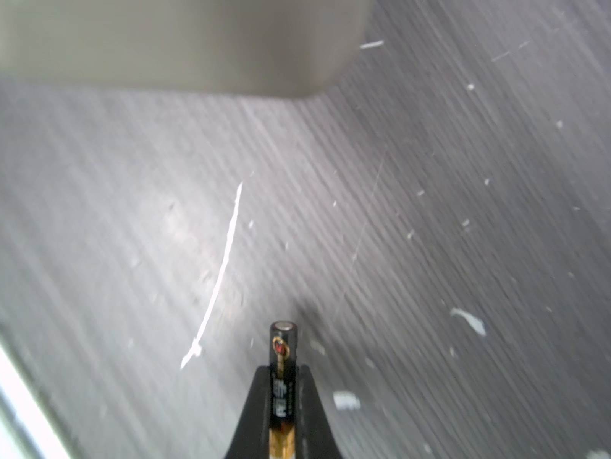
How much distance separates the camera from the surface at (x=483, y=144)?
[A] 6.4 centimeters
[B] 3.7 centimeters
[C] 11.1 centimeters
C
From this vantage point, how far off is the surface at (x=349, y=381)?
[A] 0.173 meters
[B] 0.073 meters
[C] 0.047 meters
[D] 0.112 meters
D
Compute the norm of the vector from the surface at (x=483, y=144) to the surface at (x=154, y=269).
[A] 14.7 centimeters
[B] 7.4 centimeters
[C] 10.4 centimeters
A
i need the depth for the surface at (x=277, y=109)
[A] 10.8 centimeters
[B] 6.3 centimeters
A
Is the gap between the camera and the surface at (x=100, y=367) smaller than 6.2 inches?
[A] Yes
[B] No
A
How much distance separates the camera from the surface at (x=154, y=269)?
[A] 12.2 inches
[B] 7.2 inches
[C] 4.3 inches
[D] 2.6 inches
C
